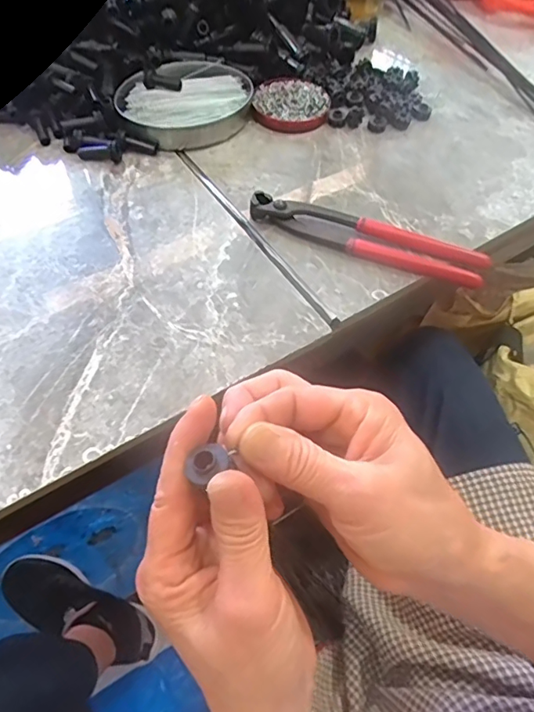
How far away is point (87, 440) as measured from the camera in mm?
322

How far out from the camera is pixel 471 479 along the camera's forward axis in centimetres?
44.8

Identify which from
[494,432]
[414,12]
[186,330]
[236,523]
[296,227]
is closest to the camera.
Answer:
[236,523]

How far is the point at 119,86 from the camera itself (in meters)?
0.497

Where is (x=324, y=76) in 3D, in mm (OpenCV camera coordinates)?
(63, -305, 547)

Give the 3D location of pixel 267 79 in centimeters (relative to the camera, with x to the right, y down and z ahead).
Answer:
(0.0, -30.0, 54.4)

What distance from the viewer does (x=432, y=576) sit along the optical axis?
0.697 ft

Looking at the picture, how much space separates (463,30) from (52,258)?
0.553 meters

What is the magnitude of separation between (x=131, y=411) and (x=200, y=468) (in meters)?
0.143

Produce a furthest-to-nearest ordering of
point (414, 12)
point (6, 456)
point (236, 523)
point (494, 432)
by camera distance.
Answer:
point (414, 12), point (494, 432), point (6, 456), point (236, 523)

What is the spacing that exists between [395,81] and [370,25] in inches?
3.99

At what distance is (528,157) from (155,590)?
1.701ft

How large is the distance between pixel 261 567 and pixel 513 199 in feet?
1.382

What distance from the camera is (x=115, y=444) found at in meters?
0.320

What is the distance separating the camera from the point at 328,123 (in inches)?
20.47

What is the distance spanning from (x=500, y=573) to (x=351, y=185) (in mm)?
357

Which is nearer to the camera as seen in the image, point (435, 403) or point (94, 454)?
point (94, 454)

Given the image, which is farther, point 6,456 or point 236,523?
point 6,456

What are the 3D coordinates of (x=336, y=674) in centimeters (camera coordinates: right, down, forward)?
(6.3, 29.0, 45.7)

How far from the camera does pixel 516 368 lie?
54.3 centimetres

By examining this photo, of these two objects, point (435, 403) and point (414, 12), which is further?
point (414, 12)

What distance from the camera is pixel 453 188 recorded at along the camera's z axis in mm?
474

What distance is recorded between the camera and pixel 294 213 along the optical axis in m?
0.434
